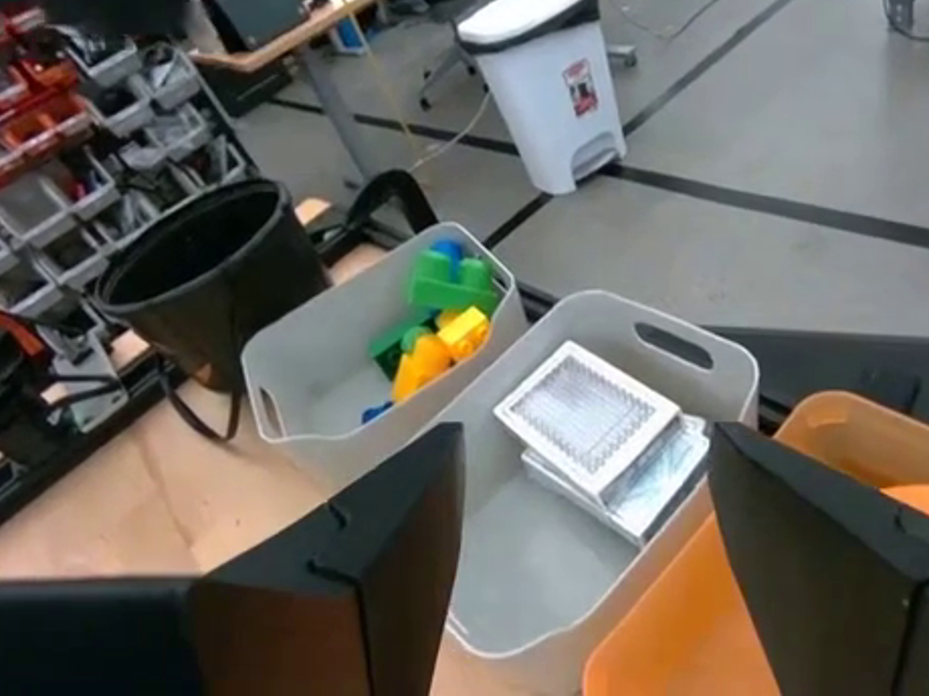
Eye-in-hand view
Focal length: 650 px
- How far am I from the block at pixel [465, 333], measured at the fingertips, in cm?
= 34
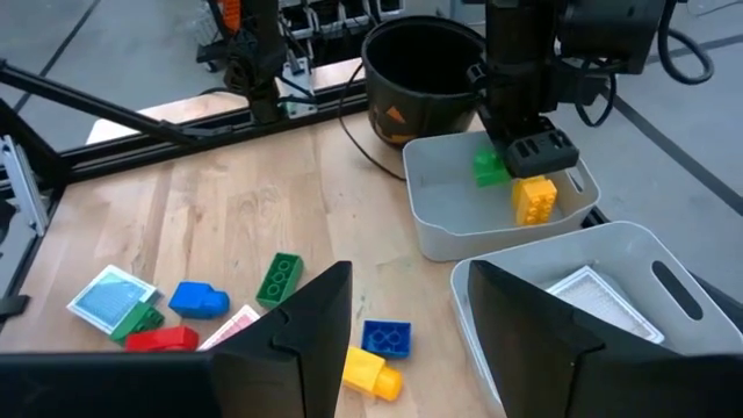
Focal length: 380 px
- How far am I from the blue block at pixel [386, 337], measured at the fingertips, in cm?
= 29
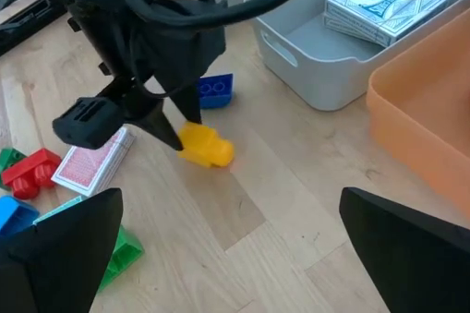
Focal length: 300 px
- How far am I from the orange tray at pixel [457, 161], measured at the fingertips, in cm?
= 17
